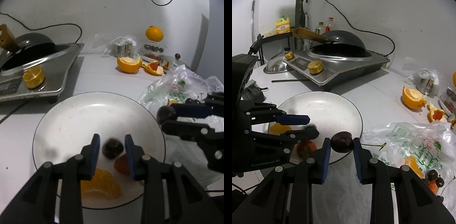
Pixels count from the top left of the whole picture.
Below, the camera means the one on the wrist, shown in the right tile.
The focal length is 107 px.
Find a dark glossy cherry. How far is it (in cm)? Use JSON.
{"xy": [342, 141], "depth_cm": 11.6}
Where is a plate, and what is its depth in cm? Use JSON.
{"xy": [326, 105], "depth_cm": 25.7}
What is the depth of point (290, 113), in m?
0.226
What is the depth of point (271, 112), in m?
0.142
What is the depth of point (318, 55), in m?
0.326
